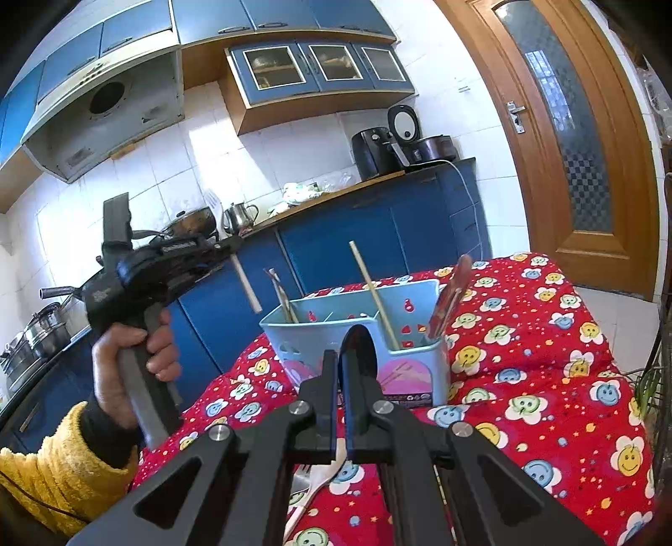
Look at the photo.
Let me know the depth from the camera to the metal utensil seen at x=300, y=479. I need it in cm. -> 19.0 centimeters.
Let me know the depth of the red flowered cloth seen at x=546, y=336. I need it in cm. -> 21.8 centimeters.
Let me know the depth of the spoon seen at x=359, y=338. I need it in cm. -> 12.6 centimeters.
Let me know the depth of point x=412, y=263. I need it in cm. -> 111.5 centimeters.
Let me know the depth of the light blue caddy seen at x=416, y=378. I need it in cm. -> 21.7 centimeters.
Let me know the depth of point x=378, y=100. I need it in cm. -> 128.5 centimeters.
